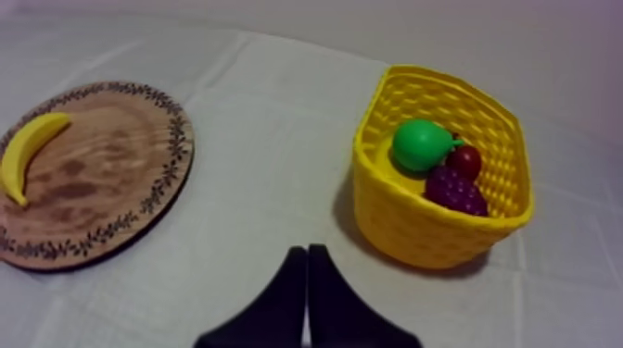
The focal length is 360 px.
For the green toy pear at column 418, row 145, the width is 69 millimeters.
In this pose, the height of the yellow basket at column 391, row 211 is 107 millimeters.
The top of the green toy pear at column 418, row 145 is 58 millimeters above the tabletop.
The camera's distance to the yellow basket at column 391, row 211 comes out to 290 millimeters.
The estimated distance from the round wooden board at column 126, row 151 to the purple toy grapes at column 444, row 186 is 366 millimeters.
